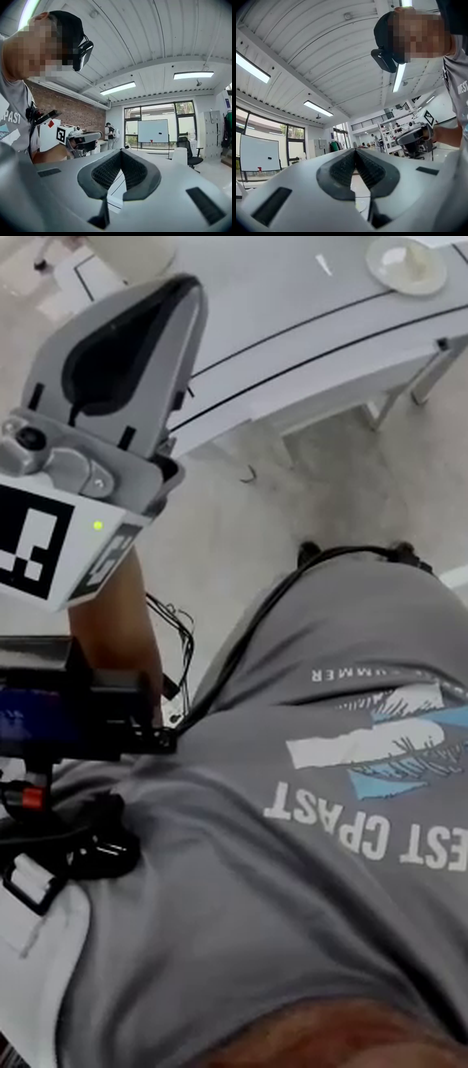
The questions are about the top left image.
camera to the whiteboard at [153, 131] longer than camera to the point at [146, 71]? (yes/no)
yes
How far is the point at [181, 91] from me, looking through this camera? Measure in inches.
84 inches
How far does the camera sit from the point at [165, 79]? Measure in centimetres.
172 centimetres
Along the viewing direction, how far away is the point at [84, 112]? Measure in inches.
117 inches
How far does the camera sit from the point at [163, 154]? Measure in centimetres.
213 centimetres
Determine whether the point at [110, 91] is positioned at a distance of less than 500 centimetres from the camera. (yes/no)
yes
